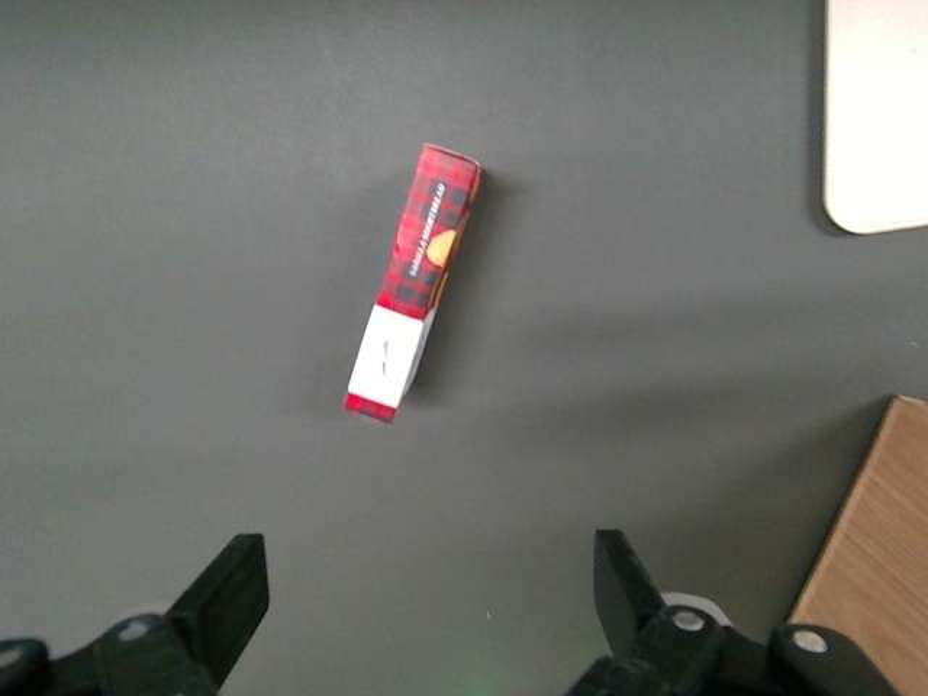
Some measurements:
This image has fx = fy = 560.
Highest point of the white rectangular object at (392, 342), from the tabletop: 10.0 cm
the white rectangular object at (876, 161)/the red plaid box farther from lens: the white rectangular object
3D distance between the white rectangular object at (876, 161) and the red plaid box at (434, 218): 37.1 cm
